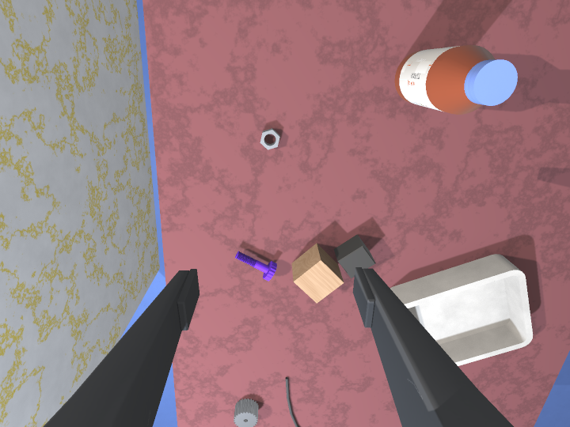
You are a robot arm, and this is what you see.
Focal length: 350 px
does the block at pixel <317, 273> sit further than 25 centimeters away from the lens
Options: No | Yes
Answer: Yes
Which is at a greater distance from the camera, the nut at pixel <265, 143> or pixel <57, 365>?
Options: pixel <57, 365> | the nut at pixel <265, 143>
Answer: pixel <57, 365>
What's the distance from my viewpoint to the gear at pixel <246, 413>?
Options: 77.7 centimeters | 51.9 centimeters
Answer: 51.9 centimeters
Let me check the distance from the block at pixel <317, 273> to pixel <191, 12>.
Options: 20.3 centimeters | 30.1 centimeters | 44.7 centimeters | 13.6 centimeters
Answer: 30.1 centimeters
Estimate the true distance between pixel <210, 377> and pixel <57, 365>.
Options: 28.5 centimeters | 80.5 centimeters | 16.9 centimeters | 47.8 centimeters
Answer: 47.8 centimeters
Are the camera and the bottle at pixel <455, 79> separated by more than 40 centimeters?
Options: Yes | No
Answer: No
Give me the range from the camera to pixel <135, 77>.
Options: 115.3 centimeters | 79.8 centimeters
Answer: 115.3 centimeters
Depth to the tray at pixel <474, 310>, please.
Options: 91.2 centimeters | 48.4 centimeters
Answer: 48.4 centimeters
